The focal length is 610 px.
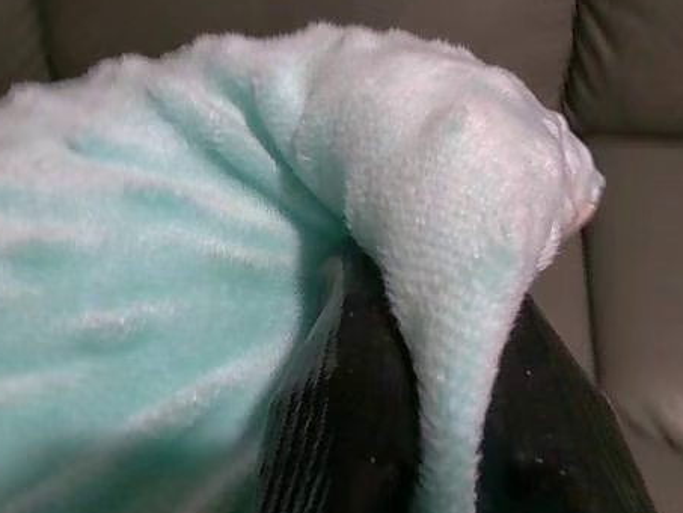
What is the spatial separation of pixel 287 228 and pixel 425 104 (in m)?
0.04

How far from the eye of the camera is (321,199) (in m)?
0.10

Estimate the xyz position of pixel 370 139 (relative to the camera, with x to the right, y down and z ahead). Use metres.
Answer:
(0.004, -0.016, 0.086)

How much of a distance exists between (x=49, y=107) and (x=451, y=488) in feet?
0.39

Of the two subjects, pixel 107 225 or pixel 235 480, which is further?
pixel 107 225

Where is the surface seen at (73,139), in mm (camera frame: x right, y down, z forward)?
(-54, -24, 126)

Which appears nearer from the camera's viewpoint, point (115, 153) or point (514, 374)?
point (514, 374)

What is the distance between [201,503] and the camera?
87 mm

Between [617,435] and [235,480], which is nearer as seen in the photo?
[617,435]

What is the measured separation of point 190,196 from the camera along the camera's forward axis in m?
0.12

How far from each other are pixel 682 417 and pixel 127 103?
0.42 meters

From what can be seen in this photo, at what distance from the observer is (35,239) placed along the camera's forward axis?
0.361 feet

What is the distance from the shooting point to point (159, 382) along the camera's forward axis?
9.9 cm

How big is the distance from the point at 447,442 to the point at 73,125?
0.10 meters

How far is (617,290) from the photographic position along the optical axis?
480mm

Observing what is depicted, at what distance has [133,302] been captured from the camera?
0.11 metres

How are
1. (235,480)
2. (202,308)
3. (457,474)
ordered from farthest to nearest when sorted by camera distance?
(202,308), (235,480), (457,474)

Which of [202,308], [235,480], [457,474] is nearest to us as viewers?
[457,474]

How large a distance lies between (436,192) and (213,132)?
0.205 ft

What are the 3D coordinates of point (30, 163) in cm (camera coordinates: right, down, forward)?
(-5.9, -1.8, 12.0)

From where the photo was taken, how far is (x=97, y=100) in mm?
132

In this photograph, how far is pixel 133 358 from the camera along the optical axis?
101mm

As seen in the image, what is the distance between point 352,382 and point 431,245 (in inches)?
0.68
